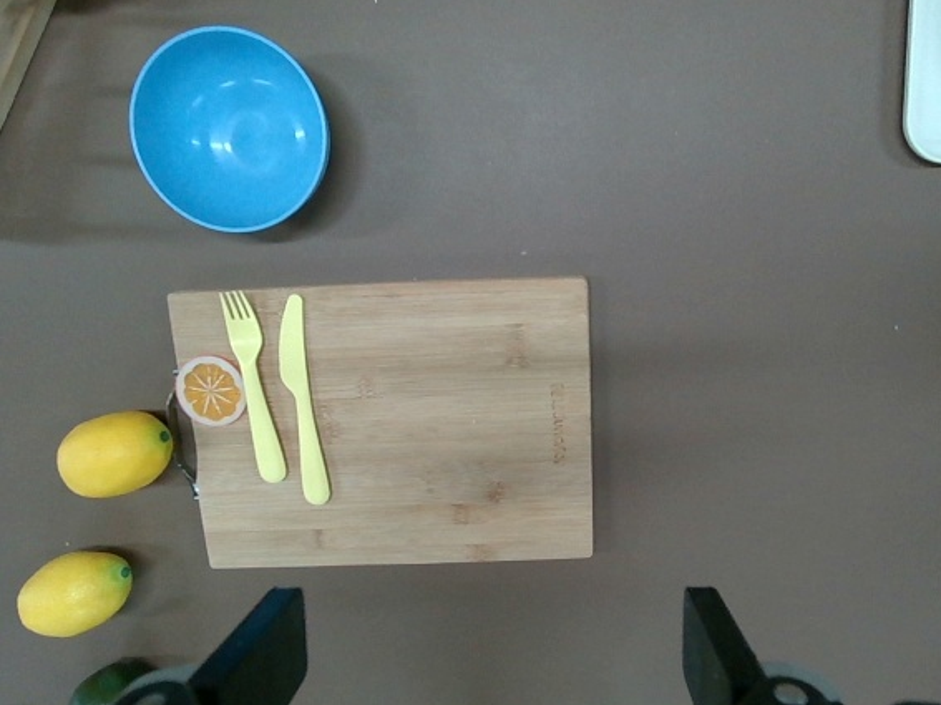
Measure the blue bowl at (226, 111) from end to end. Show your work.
Actual span ≈ 13.5 cm
Opposite edges: (229, 27), (229, 231)
Span in the image = 231 - 27 = 204 px
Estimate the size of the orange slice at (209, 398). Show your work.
Actual span ≈ 5.7 cm
Opposite edges: (209, 355), (209, 425)
Span in the image = 425 - 355 = 70 px
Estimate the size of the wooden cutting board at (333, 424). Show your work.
Actual span ≈ 32.1 cm
Opposite edges: (194, 429), (589, 417)
Span in the image = √((589 - 194)² + (429 - 417)²) = 395 px
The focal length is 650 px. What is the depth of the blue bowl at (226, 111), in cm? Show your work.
Distance from the camera = focal length · actual span / span in the image = 650 · 13.5 / 204 = 43.0 cm
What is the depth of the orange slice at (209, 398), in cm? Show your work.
Distance from the camera = focal length · actual span / span in the image = 650 · 5.7 / 70 = 52.9 cm
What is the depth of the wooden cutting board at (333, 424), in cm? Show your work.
Distance from the camera = focal length · actual span / span in the image = 650 · 32.1 / 395 = 52.8 cm
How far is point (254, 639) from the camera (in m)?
0.125
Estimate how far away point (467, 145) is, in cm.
49.0
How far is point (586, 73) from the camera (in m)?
0.479
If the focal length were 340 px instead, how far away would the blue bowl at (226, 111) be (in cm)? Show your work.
Distance from the camera = focal length · actual span / span in the image = 340 · 13.5 / 204 = 22.5 cm
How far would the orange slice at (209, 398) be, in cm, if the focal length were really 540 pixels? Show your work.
Distance from the camera = focal length · actual span / span in the image = 540 · 5.7 / 70 = 44.0 cm
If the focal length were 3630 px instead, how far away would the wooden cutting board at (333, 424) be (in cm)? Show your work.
Distance from the camera = focal length · actual span / span in the image = 3630 · 32.1 / 395 = 295.0 cm
